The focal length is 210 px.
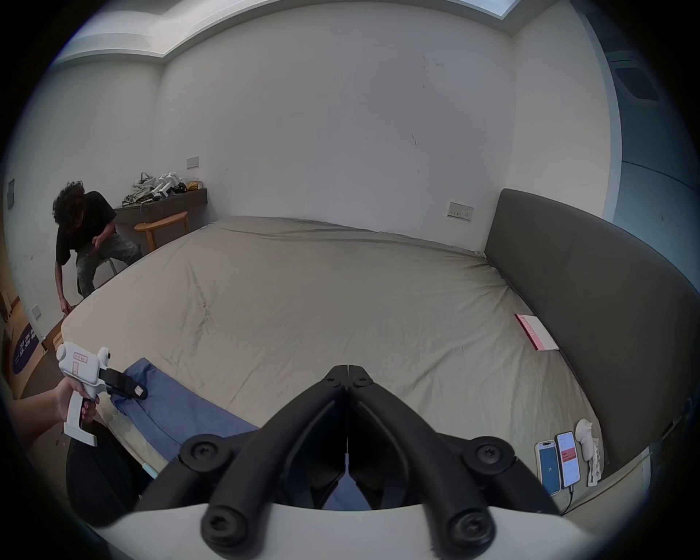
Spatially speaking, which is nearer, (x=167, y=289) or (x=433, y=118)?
(x=167, y=289)

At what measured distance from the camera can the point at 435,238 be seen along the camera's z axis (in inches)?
52.59

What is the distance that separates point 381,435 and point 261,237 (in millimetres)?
1180

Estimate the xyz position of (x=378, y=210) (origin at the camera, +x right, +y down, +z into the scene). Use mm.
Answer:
(190, -464, 1316)

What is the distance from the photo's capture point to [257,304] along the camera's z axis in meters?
0.60

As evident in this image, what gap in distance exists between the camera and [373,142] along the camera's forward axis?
1106mm

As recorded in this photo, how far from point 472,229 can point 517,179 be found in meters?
0.48

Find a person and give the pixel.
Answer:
(86,242)

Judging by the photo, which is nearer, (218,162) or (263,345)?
(263,345)

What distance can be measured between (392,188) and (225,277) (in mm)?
1086

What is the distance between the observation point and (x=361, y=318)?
605 millimetres

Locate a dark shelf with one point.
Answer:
[166,207]

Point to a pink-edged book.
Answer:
(535,333)

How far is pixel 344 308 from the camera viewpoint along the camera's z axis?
635mm

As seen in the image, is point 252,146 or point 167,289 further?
point 252,146

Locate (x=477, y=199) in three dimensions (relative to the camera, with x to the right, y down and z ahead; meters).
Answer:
(0.853, -0.542, 1.145)

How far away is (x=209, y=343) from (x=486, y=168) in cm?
165.8

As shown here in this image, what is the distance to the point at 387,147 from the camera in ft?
3.63

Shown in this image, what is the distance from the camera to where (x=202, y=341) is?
1.441 ft

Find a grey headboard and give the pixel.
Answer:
[590, 303]

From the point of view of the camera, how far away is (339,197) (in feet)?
4.31
